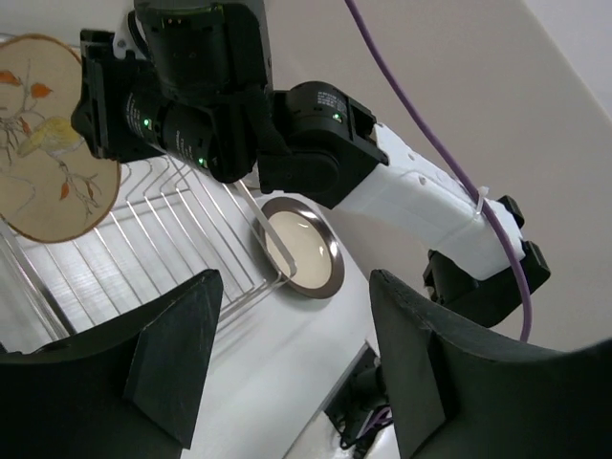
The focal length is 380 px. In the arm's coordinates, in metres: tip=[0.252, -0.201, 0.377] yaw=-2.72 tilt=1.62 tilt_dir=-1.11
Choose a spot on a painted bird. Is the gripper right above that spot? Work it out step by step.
Painted bird: at (54, 136)
Where the gripper would land: (49, 449)
Offset right in the image ≈ -0.131 m
Offset up in the image ≈ 0.238 m
Image right, in the arm's axes = (cos(yaw), sin(yaw)) = (cos(-2.72), sin(-2.72)) = (-0.912, -0.409)
Image up, in the arm's axes = (-sin(yaw), cos(yaw)) = (0.409, -0.912)
Move = offset right × image right + offset up × image up = -0.131 × (-0.912, -0.409) + 0.238 × (0.409, -0.912) = (0.217, -0.163) m
Target = tip + move = (0.252, -0.201) + (0.217, -0.163) = (0.469, -0.364) m
Distance to move = √(0.217² + (-0.163)²) = 0.271 m
Lined up (within 0.02 m)? 0.271 ≥ 0.02, so no
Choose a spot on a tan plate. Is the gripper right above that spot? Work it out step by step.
Tan plate: at (58, 191)
Where the gripper would land: (49, 449)
Offset right in the image ≈ -0.103 m (as if seen from straight overhead; perspective puts the point's pixel right of the landing spot)
Offset up in the image ≈ 0.204 m
Image right, in the arm's axes = (cos(yaw), sin(yaw)) = (cos(-2.72), sin(-2.72)) = (-0.912, -0.409)
Image up, in the arm's axes = (-sin(yaw), cos(yaw)) = (0.409, -0.912)
Move = offset right × image right + offset up × image up = -0.103 × (-0.912, -0.409) + 0.204 × (0.409, -0.912) = (0.177, -0.144) m
Target = tip + move = (0.252, -0.201) + (0.177, -0.144) = (0.429, -0.345) m
Distance to move = √(0.177² + (-0.144)²) = 0.228 m
Lined up (within 0.02 m)? 0.228 ≥ 0.02, so no
